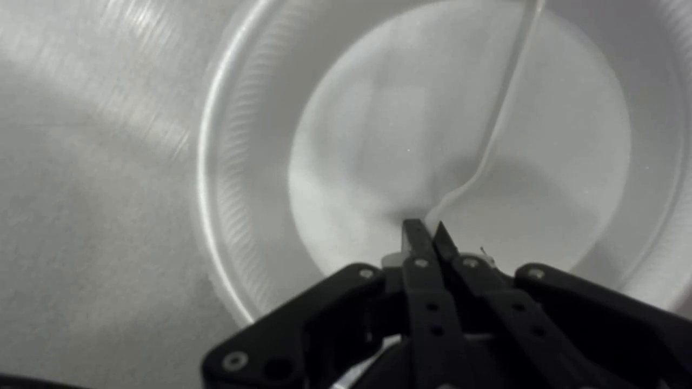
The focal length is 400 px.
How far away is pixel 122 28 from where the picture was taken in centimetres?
15.4

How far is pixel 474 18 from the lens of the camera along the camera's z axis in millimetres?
160

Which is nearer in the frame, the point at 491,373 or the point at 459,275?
the point at 491,373

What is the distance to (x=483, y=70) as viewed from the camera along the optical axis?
16.7 cm

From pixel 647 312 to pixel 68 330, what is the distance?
244mm

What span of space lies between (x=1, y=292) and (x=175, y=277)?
0.274 feet

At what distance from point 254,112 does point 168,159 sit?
4.4cm

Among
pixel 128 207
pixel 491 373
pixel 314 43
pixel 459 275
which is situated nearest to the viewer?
pixel 491 373

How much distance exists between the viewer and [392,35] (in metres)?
0.161

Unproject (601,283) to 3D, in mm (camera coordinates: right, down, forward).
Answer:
(129, 45, 203)

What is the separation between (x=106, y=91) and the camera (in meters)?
0.162

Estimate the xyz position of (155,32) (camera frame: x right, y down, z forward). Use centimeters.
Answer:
(-7.5, -6.4, 15.5)

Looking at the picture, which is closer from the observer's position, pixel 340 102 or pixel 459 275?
pixel 459 275

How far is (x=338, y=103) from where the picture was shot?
171 mm

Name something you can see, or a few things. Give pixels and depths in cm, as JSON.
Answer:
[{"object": "thin white spoon", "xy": [500, 115], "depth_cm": 17.4}]

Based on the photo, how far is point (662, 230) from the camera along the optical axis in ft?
0.636

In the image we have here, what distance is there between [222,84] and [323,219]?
7.4 cm

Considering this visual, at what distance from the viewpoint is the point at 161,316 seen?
7.94 inches
